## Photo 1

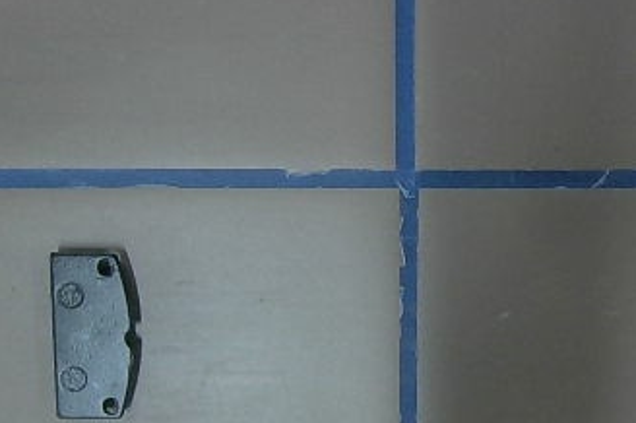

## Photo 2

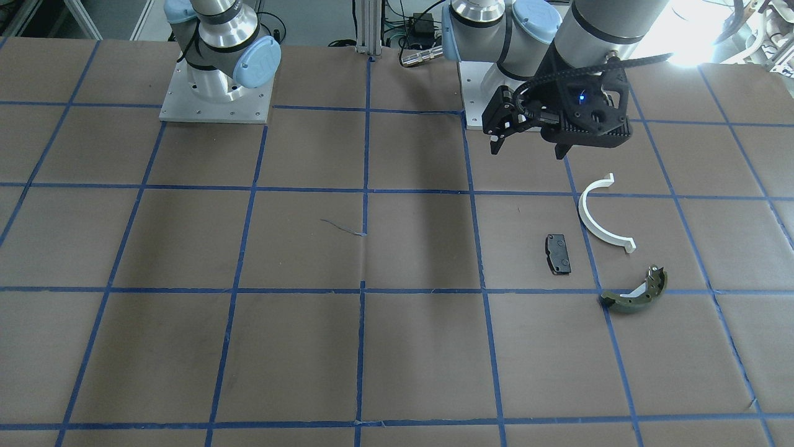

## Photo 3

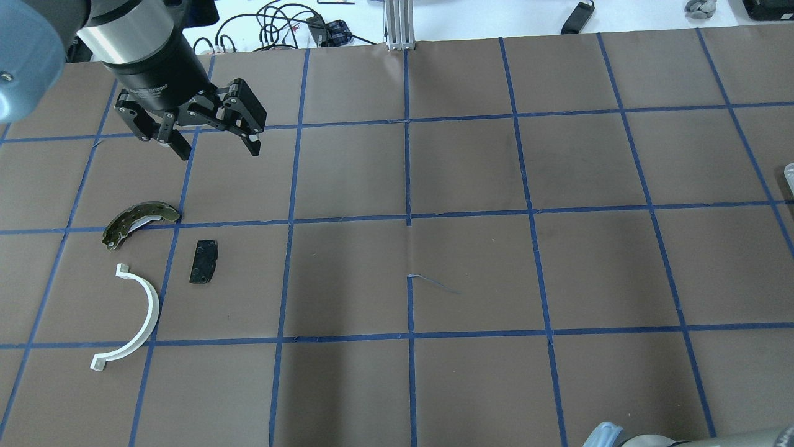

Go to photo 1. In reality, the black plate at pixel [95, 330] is 4.4 centimetres wide.
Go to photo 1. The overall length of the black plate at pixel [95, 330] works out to 9.2 centimetres.
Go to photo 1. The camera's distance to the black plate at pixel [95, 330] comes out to 47.4 centimetres.
